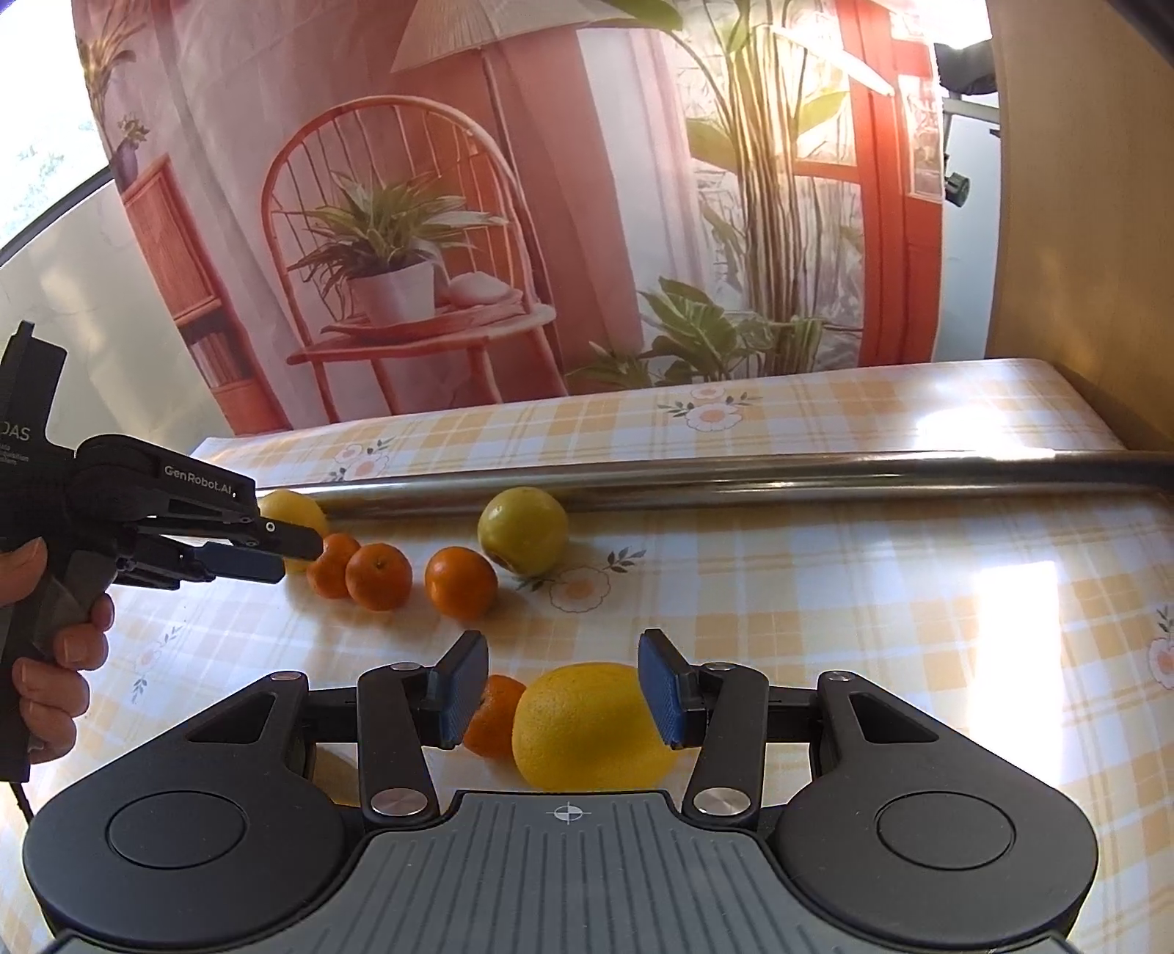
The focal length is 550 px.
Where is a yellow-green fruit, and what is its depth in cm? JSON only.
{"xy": [523, 528], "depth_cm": 26.8}
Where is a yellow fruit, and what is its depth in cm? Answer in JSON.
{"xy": [585, 730], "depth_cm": 17.2}
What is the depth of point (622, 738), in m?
0.169
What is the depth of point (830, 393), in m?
0.359
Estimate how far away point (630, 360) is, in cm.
71.0
